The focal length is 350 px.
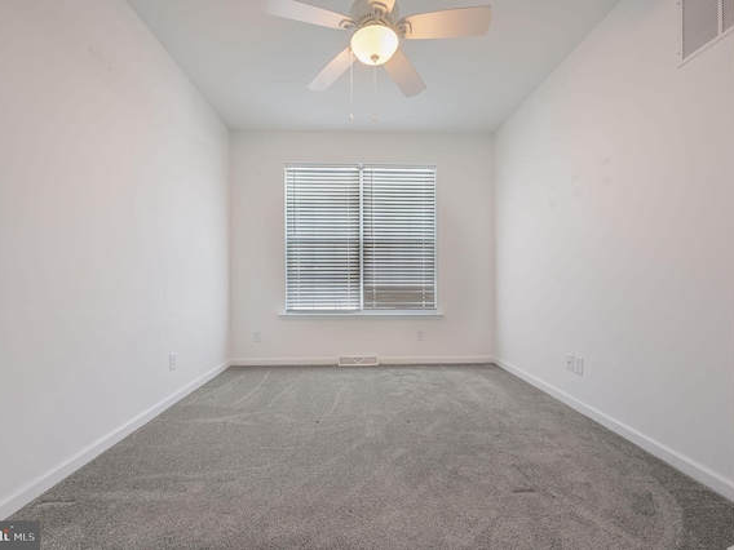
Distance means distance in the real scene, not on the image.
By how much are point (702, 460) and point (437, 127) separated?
3.41m

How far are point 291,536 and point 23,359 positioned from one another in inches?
51.6

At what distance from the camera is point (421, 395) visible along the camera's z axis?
9.37 feet

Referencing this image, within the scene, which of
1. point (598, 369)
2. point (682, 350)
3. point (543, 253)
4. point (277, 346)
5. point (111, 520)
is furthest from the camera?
point (277, 346)

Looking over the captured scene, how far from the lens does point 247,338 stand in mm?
3864

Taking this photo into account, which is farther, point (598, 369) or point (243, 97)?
point (243, 97)

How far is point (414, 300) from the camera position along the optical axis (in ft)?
13.2

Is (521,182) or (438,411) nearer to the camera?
(438,411)

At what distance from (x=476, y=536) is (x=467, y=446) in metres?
0.73

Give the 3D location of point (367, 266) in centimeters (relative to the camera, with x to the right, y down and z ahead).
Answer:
(0, -10, 400)

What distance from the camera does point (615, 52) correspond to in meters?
2.16

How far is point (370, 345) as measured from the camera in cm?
393

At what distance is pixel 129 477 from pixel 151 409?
2.54 feet

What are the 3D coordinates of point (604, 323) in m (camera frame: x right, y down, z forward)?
(1.55, 0.32, 2.27)

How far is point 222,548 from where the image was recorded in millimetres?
1194

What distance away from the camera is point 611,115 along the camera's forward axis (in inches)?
86.6

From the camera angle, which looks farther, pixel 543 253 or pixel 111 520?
pixel 543 253

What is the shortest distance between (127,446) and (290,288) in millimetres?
2216

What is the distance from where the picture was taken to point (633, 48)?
6.64 feet

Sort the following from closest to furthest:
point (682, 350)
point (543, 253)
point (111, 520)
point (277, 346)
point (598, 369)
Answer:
point (111, 520), point (682, 350), point (598, 369), point (543, 253), point (277, 346)

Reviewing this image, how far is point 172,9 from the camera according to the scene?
7.00 ft

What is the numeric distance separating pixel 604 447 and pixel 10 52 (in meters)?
3.38

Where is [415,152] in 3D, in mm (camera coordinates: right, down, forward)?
(557, -1413, 4005)
